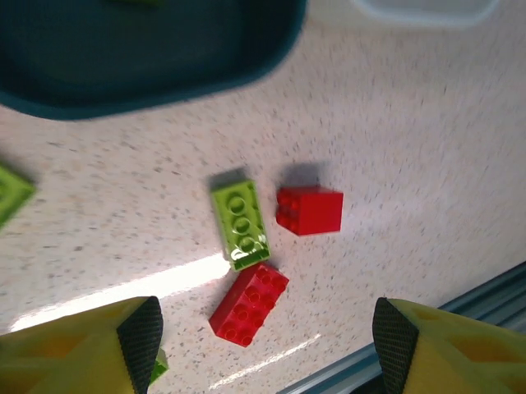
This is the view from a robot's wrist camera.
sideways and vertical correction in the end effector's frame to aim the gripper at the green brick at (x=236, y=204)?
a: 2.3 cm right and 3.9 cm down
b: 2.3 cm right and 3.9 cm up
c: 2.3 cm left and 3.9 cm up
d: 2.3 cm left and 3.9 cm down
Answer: d
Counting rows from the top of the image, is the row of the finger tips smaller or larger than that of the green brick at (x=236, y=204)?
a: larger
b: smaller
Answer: a
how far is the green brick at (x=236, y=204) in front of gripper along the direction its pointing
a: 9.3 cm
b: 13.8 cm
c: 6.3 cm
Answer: b
